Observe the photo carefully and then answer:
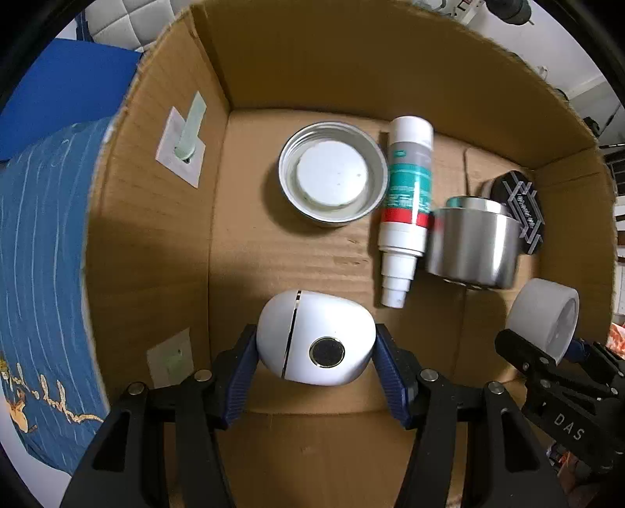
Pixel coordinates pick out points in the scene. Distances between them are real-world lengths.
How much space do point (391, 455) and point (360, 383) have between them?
61mm

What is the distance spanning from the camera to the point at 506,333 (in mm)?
114

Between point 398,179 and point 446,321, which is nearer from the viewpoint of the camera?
point 398,179

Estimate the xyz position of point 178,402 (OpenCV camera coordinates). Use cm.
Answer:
(-4.2, 4.2, 5.7)

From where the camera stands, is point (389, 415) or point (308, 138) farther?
point (389, 415)

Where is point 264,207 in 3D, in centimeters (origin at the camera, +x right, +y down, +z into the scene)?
(-3.3, -3.8, 15.2)

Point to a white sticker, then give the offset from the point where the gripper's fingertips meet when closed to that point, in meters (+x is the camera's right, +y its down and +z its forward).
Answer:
(191,171), offset (-0.067, -0.086, -0.019)

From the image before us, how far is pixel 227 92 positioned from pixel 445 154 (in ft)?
0.568

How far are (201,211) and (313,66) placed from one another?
0.367 ft

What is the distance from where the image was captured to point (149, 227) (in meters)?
0.082

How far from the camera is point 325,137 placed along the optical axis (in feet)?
0.421

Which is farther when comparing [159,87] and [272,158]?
[272,158]

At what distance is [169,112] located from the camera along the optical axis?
0.253 feet

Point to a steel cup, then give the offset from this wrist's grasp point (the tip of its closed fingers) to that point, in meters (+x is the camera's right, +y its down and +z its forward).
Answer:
[473, 242], offset (0.087, -0.047, -0.019)

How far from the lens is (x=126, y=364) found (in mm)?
65

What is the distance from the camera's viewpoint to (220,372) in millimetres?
76

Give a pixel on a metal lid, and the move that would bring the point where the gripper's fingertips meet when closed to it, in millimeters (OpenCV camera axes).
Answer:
(332, 174), offset (11, -87, 0)

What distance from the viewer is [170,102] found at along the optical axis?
0.075 metres

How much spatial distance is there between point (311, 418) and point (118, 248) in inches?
6.40

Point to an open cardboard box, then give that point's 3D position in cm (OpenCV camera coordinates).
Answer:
(274,78), at (-2.6, -11.9, 11.7)

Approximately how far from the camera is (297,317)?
0.094 meters
